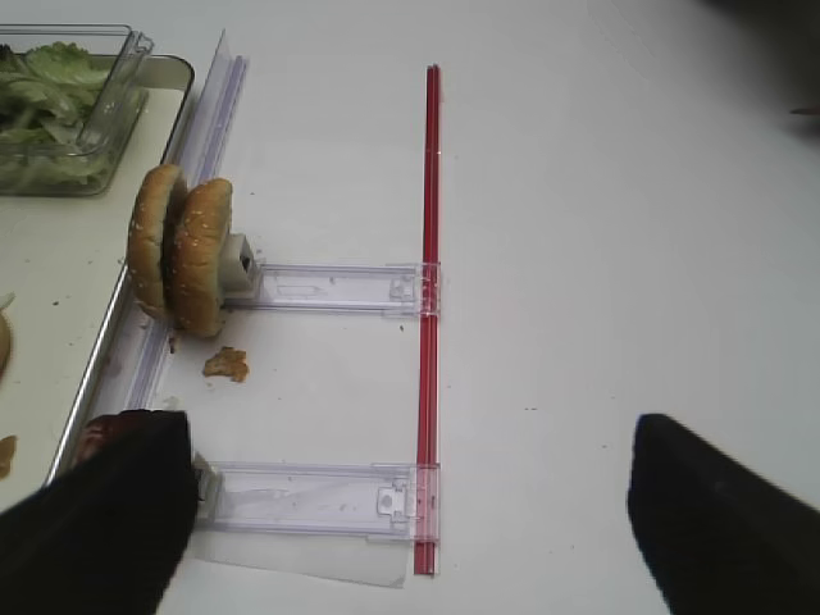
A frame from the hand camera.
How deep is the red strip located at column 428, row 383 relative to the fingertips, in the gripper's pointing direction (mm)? 204 millimeters
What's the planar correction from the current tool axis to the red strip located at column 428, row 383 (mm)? right: 10 millimeters, then down: 103 millimeters
